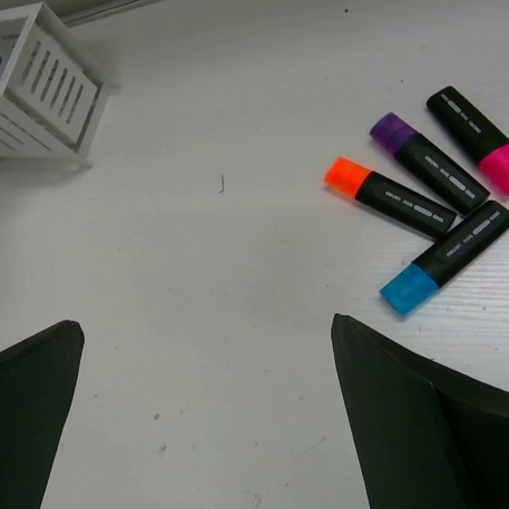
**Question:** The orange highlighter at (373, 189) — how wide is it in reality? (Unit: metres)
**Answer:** 0.026 m

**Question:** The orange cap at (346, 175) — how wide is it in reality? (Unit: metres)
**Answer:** 0.029 m

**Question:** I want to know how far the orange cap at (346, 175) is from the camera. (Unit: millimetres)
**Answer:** 360 mm

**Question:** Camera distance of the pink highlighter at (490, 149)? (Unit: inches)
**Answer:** 12.6 in

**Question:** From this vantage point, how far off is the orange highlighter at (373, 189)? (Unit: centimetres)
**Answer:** 34.8 cm

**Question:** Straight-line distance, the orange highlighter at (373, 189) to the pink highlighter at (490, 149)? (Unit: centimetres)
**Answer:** 8.6 cm

